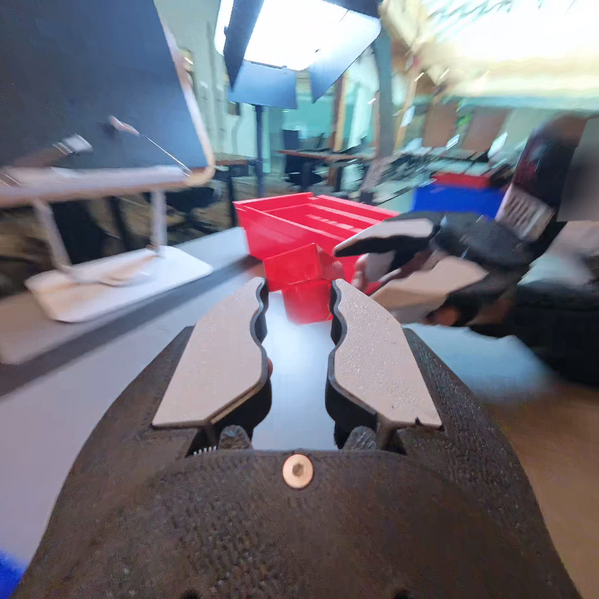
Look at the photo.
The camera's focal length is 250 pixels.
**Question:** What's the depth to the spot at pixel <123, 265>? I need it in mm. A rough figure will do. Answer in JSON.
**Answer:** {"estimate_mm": 440}

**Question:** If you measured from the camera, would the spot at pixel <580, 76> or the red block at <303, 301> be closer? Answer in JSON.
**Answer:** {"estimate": "red block at <303, 301>"}

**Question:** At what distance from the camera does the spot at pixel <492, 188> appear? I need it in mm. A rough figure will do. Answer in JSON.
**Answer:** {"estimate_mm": 893}

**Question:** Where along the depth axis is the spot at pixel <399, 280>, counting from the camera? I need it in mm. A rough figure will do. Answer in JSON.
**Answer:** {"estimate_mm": 176}

